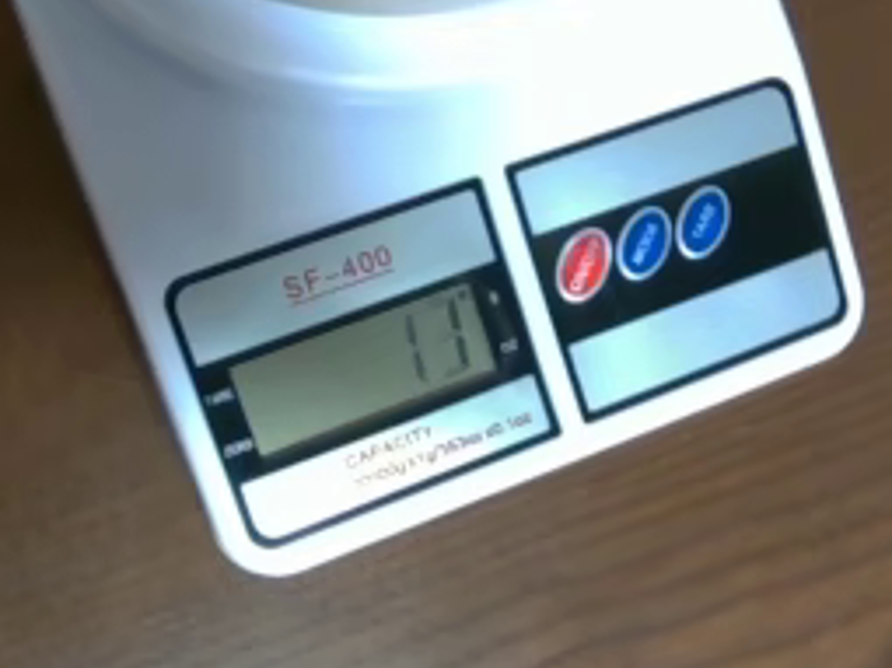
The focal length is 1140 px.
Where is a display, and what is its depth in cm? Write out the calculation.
Pixel: (407, 354)
Opposite edges: (247, 412), (480, 326)
Apparent size = √((480 - 247)² + (412 - 326)²) = 248 px
Physical size ≈ 5.0 cm
Depth = focal length · physical size / apparent size = 1140 · 5.0 / 248 = 23.0 cm
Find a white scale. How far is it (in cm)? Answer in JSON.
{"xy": [477, 225], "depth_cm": 22.9}
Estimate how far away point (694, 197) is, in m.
0.239
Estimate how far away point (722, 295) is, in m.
0.242
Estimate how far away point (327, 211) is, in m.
0.222
